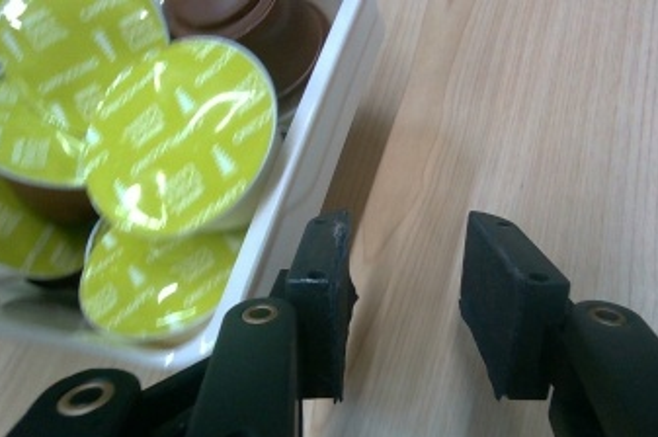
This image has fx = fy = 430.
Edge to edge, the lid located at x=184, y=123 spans 57 mm.
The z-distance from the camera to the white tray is 146 mm.
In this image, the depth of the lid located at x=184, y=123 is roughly 109 mm.
